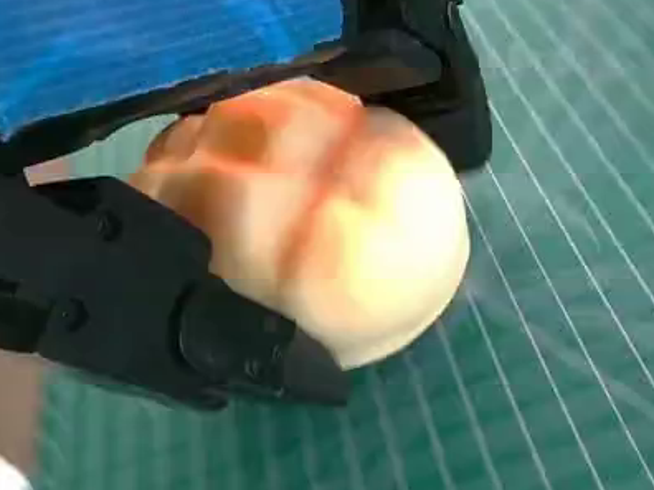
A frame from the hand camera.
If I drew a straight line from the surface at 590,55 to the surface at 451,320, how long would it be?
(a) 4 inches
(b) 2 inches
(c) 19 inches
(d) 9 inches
(a)
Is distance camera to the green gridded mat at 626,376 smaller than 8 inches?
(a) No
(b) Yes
(b)
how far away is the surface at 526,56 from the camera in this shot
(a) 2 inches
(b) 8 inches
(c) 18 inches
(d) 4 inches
(b)
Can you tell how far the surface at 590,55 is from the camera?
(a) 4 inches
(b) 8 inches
(b)
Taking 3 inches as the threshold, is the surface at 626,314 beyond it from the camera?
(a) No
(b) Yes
(b)
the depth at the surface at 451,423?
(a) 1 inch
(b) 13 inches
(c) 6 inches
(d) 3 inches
(c)
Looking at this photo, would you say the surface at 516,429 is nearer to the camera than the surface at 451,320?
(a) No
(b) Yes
(b)
